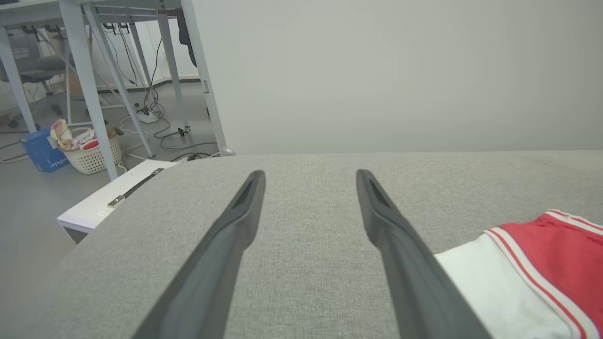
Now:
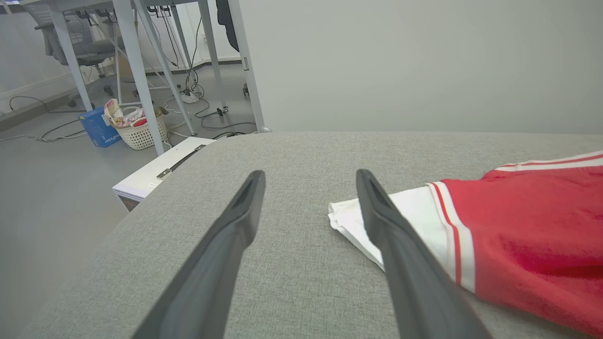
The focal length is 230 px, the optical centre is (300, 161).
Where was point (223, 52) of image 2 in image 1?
[184, 71]
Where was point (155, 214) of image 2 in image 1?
[101, 250]
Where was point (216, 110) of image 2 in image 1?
[177, 130]
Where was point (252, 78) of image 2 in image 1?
[213, 101]
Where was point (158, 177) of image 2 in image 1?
[109, 205]
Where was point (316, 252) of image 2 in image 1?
[269, 280]
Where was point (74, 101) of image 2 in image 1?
[16, 121]
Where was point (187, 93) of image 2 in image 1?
[146, 112]
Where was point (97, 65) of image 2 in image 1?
[44, 82]
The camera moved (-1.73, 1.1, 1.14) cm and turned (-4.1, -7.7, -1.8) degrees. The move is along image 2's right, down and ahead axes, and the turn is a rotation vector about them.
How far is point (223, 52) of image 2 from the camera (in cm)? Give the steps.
In image 1: (184, 71)
Lens distortion: small
Corrected for the turn = (184, 71) rotated by (4.1, 7.7, 1.8) degrees = (221, 54)
Disparity in x = 221 − 223 = -2 px, too small to triangulate
Estimated depth ≈ 270.0 cm
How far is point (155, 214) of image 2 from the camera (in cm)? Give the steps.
In image 1: (101, 250)
Lens distortion: too large to triangulate
Estimated depth ≈ 29.5 cm
